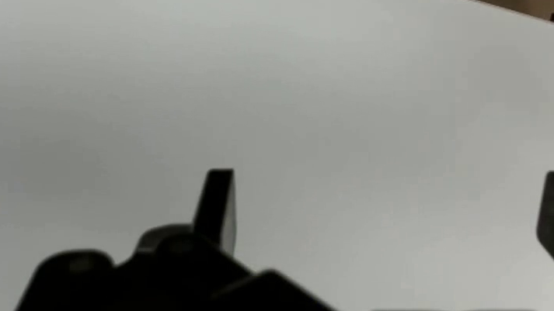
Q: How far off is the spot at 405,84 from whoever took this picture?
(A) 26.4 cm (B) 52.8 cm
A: B
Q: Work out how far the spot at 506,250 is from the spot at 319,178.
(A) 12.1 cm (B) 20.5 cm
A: B
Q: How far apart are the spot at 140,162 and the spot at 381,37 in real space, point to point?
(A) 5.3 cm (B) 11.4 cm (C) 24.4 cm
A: C
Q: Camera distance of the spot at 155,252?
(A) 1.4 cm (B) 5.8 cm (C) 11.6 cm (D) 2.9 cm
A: C
